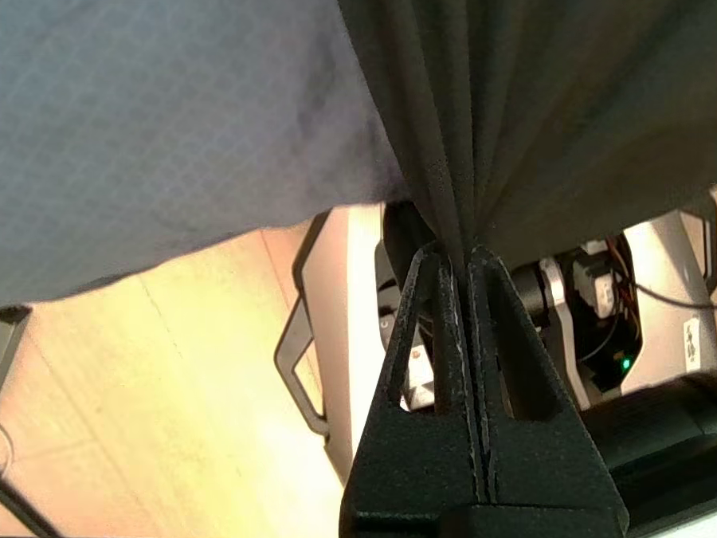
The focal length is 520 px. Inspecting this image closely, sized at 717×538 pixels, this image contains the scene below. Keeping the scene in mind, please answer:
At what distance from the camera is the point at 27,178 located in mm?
205

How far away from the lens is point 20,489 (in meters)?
0.95

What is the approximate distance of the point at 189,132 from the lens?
0.660ft

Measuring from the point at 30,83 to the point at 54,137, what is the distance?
0.02 m

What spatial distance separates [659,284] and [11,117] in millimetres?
647

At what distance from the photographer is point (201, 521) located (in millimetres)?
1065

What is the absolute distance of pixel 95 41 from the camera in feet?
0.60

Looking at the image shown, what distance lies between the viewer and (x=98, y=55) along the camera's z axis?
0.18m

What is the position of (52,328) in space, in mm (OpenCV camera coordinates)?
(-447, 88, 807)

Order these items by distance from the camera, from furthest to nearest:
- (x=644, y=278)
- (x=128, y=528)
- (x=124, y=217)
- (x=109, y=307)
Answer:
(x=128, y=528), (x=109, y=307), (x=644, y=278), (x=124, y=217)

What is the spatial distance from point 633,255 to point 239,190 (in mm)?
534

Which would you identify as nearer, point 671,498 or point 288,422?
point 671,498

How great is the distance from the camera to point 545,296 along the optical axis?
61.9 centimetres

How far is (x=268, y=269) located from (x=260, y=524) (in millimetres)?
617

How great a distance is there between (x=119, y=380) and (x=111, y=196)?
741 millimetres

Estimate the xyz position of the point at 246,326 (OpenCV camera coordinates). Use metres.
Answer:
(-0.175, 0.091, 0.847)

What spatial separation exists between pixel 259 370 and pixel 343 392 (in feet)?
1.00

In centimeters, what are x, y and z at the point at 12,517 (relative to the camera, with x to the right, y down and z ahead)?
(-60.6, 43.9, 97.2)

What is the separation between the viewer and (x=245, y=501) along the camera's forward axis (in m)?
1.06

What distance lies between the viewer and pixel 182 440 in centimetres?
95.0

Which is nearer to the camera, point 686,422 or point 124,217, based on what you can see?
point 124,217

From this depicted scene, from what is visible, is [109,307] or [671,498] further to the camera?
[109,307]

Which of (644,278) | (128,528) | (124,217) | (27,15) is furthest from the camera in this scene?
(128,528)
